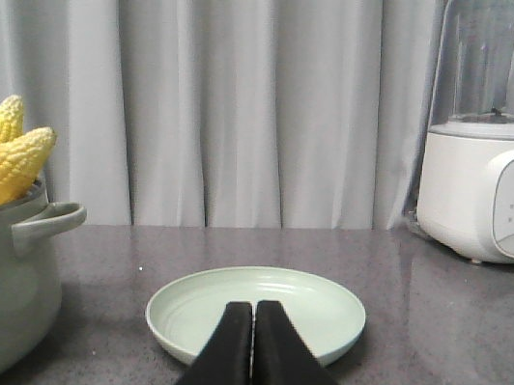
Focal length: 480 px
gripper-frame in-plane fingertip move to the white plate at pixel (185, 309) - left by 6.8 cm; down by 18.5 cm
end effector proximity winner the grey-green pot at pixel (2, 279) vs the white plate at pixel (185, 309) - the grey-green pot
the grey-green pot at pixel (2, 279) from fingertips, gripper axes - left by 17.9 cm; down by 9.4 cm; forward by 20.4 cm
